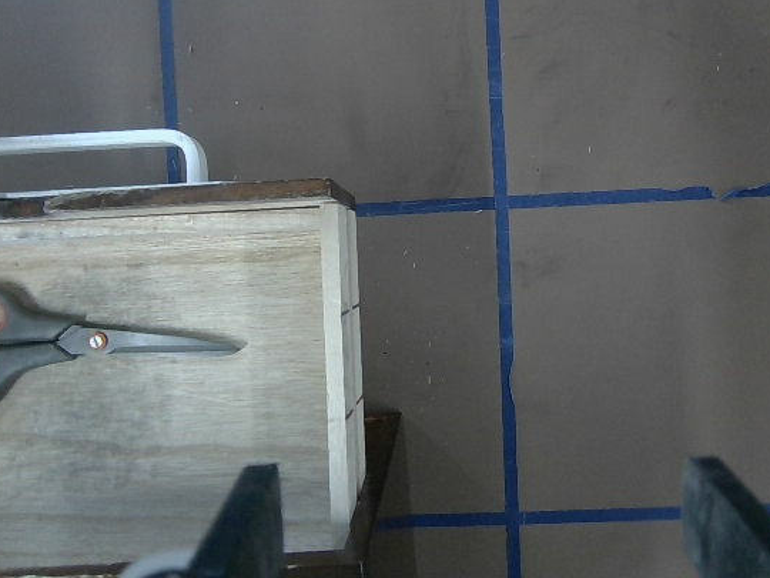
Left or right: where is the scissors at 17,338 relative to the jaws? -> Left
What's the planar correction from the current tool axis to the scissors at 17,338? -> 24.8 cm to the left, then 2.2 cm down
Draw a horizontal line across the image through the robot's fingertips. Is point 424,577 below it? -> Yes
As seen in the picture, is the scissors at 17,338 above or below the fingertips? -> Above
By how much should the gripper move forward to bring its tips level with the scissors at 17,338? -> ~21.2 cm
